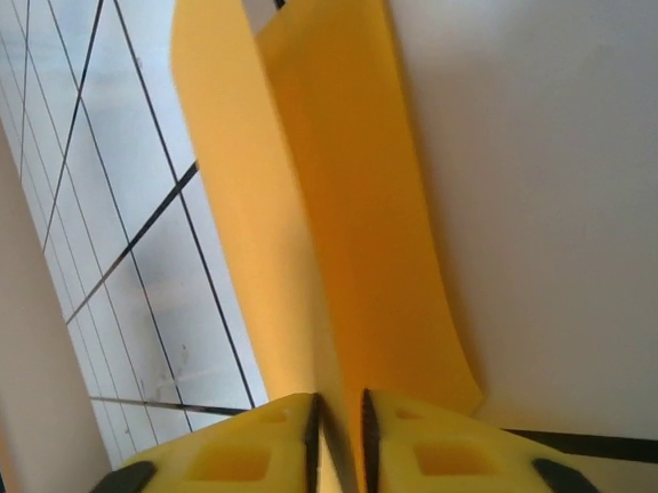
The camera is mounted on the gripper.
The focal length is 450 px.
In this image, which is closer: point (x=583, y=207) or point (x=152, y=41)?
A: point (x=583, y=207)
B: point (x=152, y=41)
A

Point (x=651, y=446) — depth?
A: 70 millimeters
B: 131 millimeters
A

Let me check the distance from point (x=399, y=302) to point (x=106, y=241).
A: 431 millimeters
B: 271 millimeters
B

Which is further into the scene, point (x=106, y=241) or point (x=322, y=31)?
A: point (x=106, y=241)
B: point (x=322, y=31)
A

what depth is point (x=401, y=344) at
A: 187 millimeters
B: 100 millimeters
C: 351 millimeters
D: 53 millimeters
B

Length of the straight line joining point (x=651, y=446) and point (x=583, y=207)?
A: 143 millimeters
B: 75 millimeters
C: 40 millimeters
C

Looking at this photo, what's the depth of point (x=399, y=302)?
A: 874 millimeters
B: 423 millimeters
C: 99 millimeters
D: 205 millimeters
C

